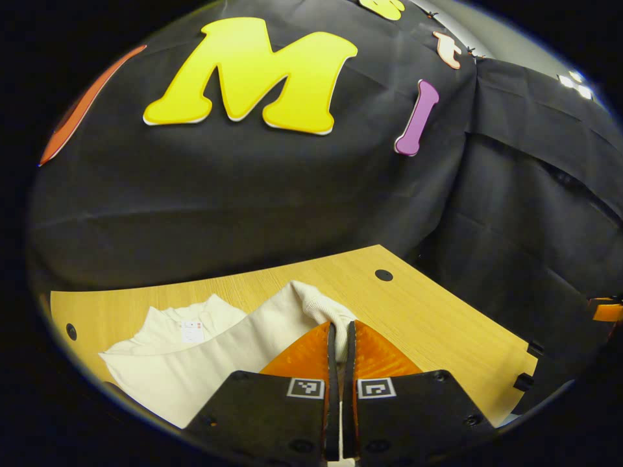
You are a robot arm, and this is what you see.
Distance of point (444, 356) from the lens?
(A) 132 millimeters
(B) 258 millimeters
B
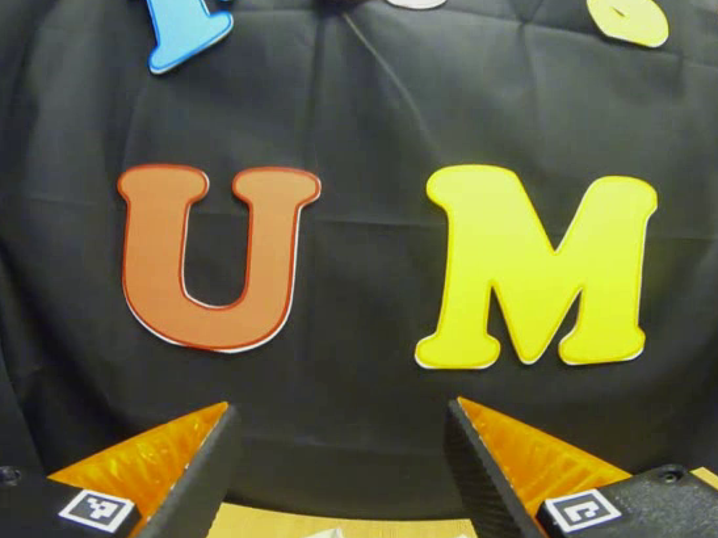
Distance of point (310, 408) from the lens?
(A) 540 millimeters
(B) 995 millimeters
A
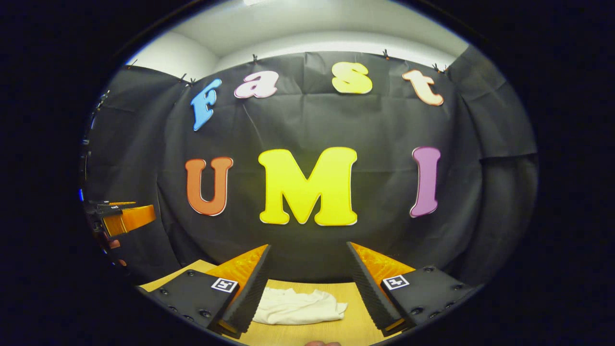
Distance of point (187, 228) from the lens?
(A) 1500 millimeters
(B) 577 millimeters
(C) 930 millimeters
B
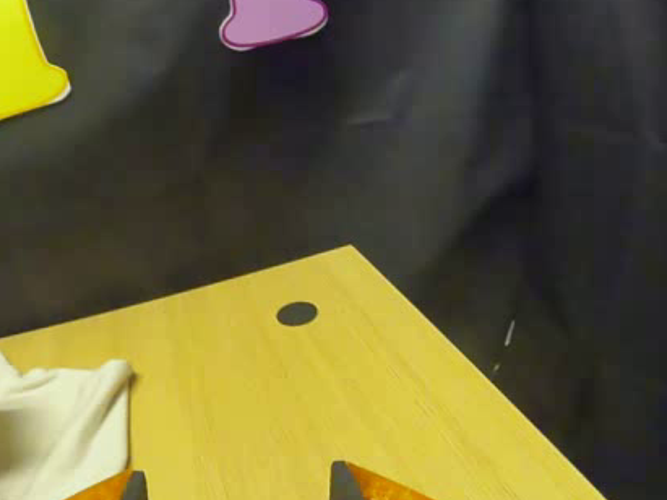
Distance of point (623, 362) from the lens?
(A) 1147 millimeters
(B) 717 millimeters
B
